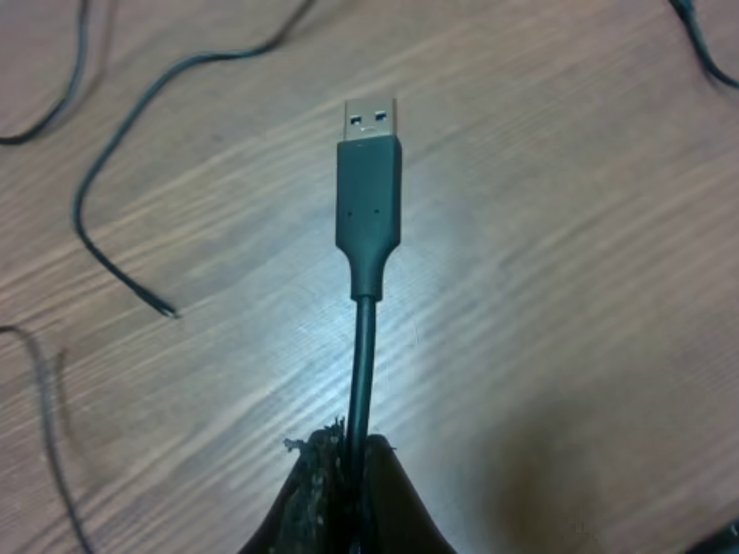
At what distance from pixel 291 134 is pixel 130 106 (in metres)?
0.128

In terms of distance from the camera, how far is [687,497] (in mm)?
301

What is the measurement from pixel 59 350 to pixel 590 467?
360 mm

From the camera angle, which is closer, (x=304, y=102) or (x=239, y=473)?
(x=239, y=473)

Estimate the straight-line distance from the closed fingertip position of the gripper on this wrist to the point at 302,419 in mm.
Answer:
241

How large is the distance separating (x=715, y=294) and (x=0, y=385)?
1.585 ft

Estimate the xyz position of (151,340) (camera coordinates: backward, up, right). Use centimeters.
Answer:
(-34.0, -4.4, -15.0)

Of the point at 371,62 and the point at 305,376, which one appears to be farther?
the point at 371,62

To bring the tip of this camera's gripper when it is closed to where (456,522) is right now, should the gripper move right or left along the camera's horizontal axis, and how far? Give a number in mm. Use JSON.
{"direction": "right", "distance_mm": 55}

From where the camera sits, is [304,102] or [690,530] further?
[304,102]

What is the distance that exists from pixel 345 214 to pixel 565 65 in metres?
0.326

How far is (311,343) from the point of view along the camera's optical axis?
33.3cm

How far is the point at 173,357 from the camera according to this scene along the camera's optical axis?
1.106ft

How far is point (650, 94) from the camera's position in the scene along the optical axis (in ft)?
1.138

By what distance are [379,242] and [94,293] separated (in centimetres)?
32.1

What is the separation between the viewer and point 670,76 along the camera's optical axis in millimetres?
348

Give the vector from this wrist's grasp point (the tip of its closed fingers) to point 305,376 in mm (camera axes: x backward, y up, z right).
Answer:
(-234, -31, -40)

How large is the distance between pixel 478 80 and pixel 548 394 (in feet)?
0.726

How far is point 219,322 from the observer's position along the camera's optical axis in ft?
1.113

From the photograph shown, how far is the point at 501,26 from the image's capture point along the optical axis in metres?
0.363

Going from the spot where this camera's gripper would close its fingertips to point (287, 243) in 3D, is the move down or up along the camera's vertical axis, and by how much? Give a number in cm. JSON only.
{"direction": "up", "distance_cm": 5.7}

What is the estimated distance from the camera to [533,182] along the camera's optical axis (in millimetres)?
341

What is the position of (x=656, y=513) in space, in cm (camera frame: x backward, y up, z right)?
(-30.1, -14.2, 17.2)

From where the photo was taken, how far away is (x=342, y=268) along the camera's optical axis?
1.115 ft

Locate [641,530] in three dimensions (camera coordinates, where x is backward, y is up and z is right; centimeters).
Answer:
(-30.0, -15.2, 16.3)
